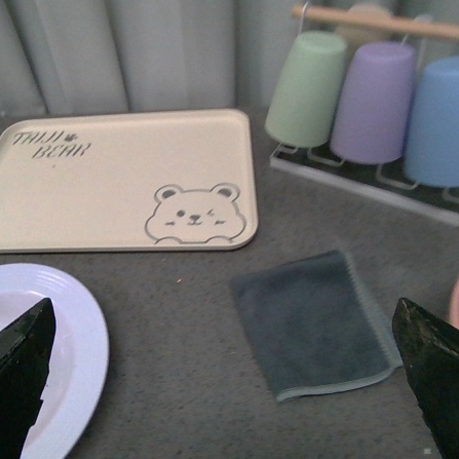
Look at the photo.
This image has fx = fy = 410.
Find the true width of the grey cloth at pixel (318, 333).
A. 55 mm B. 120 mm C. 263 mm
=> B
